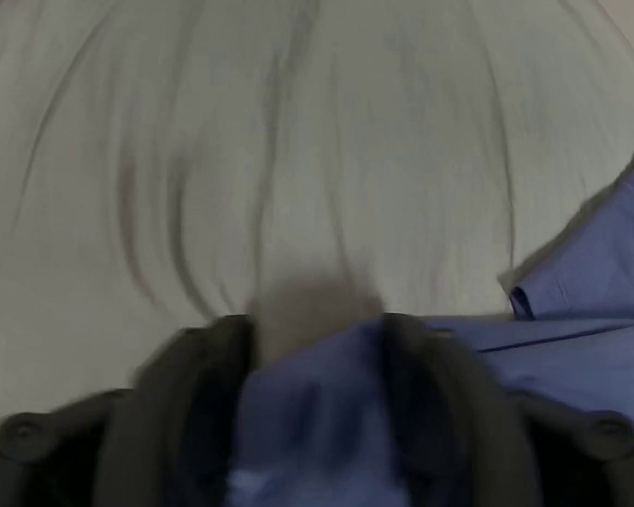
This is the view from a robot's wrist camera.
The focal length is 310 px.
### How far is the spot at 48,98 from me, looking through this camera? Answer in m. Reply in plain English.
Relative to the camera, the spot at 48,98 sits at a depth of 0.131m.

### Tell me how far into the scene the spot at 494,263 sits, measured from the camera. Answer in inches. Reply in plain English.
In camera coordinates, the spot at 494,263 has a depth of 4.3in.

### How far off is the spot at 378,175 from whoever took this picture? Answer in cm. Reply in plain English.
The spot at 378,175 is at a depth of 11.8cm.

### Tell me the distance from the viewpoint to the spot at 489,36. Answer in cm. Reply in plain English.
The estimated depth of the spot at 489,36 from the camera is 14.2cm.

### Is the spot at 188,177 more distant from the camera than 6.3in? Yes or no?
No

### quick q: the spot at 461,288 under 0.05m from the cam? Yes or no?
No

